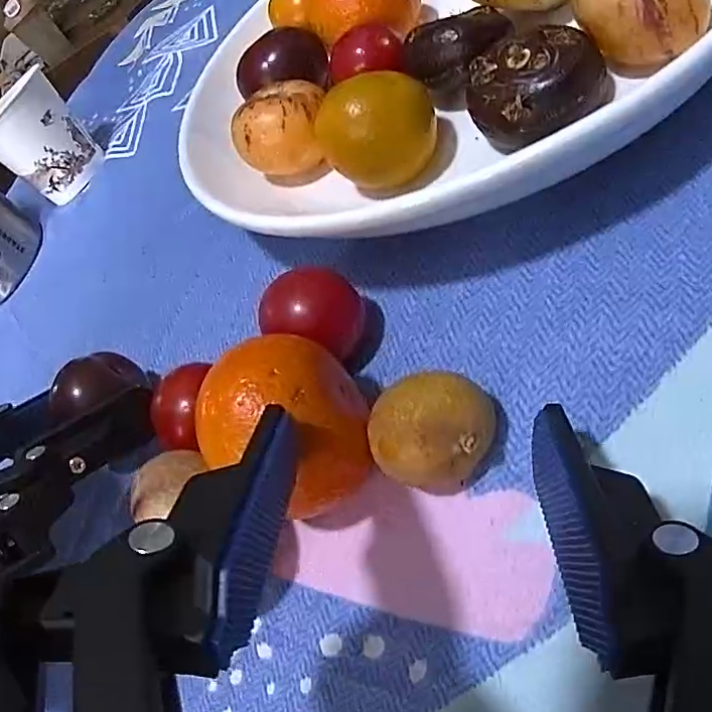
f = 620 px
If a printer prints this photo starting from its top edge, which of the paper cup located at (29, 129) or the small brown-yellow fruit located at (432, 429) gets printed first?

the paper cup

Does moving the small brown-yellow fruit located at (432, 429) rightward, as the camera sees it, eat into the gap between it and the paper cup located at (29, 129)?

no

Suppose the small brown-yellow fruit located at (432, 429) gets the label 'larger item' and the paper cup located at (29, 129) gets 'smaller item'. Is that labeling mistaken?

yes

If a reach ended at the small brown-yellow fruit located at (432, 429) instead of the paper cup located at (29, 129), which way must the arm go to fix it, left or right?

left

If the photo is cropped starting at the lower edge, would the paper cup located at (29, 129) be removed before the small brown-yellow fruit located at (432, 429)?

no

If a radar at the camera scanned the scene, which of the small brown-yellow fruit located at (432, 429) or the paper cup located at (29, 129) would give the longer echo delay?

the paper cup

